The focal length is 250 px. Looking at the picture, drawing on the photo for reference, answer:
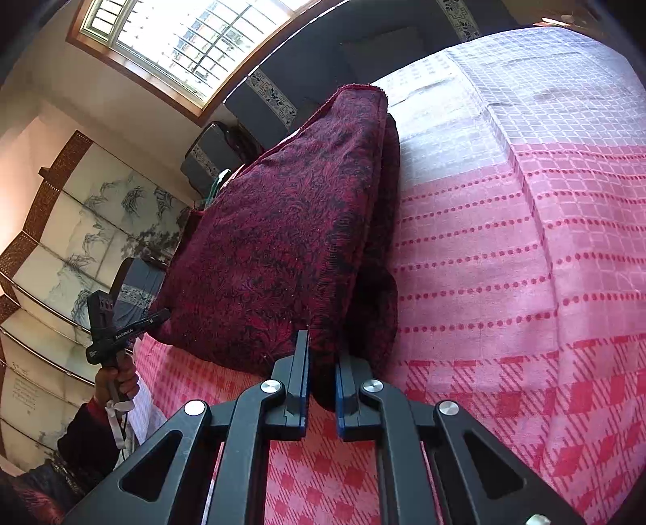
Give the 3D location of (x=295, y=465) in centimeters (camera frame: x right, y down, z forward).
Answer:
(-1.9, 13.4, 13.8)

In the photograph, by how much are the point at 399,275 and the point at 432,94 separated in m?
0.245

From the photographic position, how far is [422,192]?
6.79 inches

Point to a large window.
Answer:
(182,45)

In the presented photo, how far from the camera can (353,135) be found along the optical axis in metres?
0.156

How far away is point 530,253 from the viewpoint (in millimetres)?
100

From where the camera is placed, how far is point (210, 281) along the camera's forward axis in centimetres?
24.3

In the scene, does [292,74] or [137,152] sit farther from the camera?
[137,152]

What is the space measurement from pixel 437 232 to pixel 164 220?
228.0 cm

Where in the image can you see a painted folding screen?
(61, 242)

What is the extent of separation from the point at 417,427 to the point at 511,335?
0.235ft

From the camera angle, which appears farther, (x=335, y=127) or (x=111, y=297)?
(x=111, y=297)

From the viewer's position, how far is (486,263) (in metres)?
0.118

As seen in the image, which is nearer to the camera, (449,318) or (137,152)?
(449,318)

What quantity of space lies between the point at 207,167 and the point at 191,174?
0.656 ft

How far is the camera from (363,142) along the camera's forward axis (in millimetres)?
141

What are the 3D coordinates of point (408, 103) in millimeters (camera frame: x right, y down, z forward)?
(108, -214, 244)

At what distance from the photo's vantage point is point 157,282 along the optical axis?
1476 mm

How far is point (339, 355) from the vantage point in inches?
3.87
